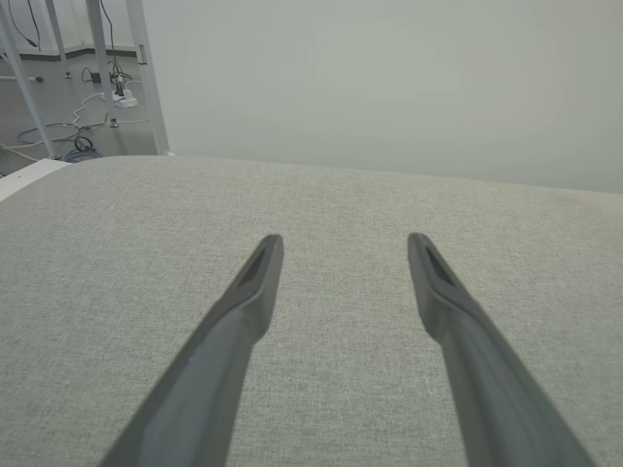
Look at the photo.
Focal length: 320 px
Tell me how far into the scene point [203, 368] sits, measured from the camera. 6.4 cm
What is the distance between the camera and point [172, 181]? 38.5 cm
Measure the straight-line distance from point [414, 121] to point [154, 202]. 50.5 cm
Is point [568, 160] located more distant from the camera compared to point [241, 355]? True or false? true
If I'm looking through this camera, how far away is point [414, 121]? 61.9 cm
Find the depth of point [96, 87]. 197.6 cm
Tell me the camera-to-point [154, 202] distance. 34.2 cm
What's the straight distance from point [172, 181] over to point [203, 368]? 36.2 cm
